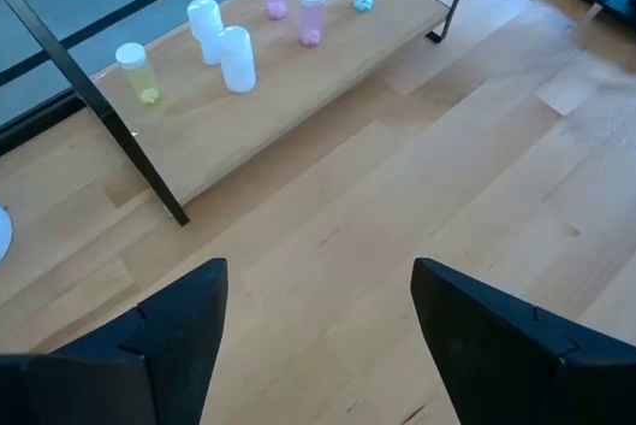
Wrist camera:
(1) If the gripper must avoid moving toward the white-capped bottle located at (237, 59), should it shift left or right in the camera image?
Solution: Right.
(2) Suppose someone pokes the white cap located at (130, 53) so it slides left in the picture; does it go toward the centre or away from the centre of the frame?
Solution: Away from the centre.
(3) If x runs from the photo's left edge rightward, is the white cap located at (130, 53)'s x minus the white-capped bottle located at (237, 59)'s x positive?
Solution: No.
